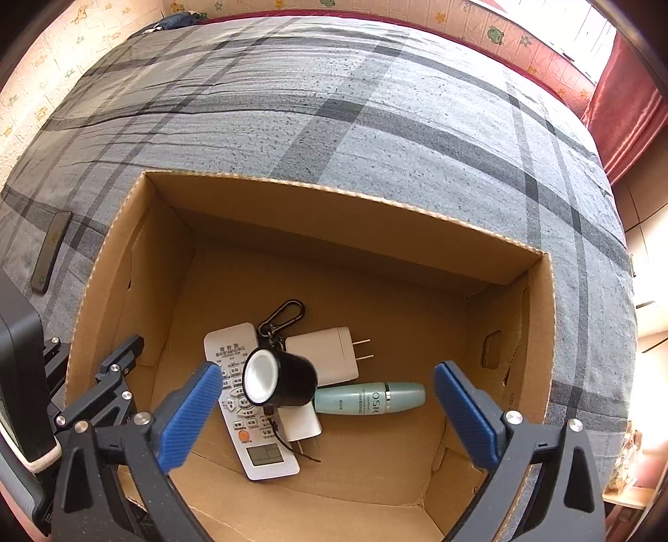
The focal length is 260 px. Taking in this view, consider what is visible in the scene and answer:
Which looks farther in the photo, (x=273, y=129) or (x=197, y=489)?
(x=273, y=129)

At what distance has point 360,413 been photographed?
18.0cm

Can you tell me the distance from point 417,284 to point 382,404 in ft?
0.367

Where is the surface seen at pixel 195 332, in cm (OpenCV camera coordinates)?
(-12.7, 4.1, 21.8)

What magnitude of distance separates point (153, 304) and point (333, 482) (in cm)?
22.5

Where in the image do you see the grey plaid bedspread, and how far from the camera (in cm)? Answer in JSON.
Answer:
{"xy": [334, 104], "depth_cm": 30.6}

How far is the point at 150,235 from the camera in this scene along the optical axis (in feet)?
0.563

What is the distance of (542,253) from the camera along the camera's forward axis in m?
0.123

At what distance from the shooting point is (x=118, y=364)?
132 millimetres

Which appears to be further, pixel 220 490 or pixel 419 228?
pixel 220 490

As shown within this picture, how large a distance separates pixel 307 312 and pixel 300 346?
4.1 cm

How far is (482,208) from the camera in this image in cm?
26.2

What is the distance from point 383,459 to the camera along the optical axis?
0.611 ft

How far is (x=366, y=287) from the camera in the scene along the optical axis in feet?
0.750

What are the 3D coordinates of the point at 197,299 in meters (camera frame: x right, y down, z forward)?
(-0.129, 0.010, 0.227)

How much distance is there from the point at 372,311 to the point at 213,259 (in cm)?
16.2

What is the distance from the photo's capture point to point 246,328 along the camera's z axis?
0.197 m

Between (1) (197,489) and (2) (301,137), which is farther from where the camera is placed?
(2) (301,137)
